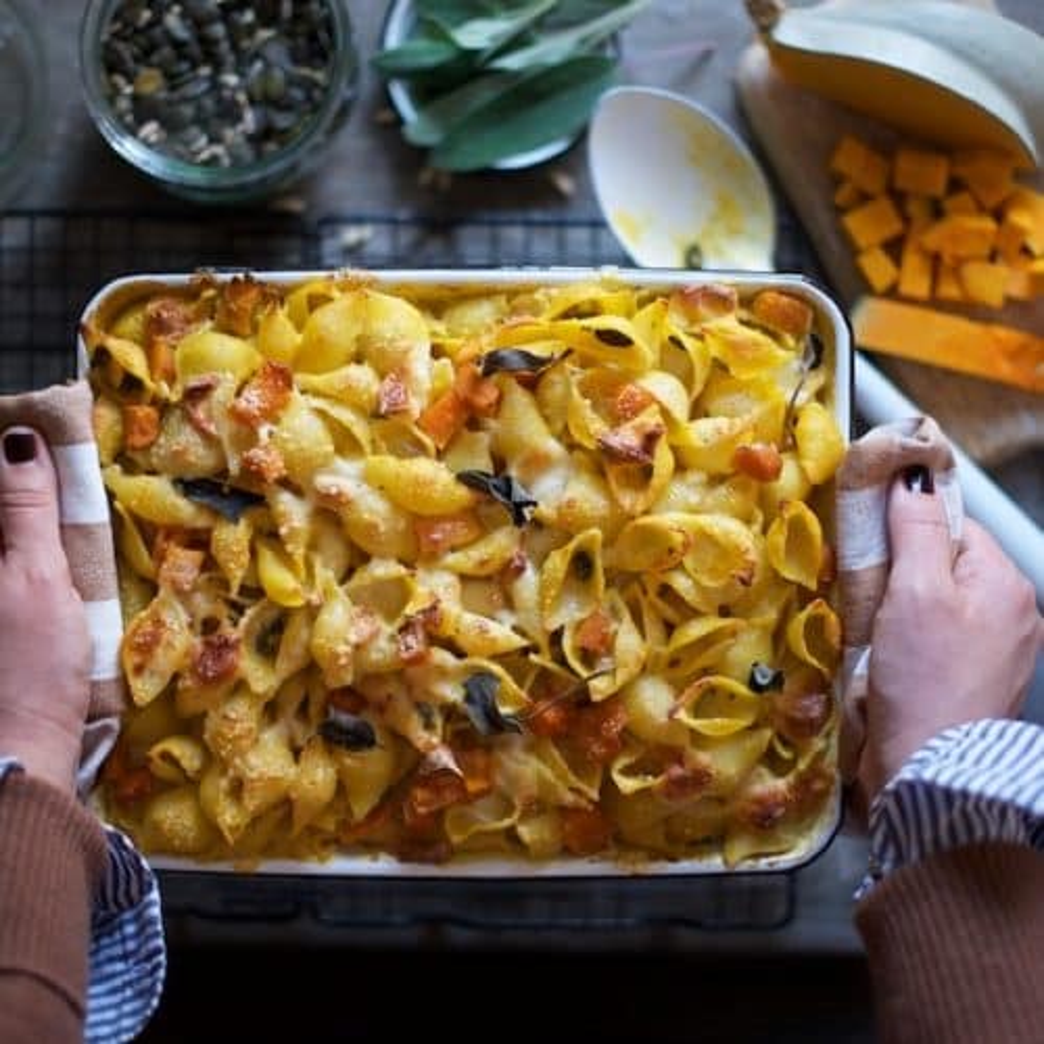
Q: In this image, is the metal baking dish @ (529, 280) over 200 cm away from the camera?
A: no
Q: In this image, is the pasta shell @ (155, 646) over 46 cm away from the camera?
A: yes
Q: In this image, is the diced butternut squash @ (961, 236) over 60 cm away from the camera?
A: yes
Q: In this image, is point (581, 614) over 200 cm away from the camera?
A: no
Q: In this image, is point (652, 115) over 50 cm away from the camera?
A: yes
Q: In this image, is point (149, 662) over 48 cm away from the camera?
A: yes
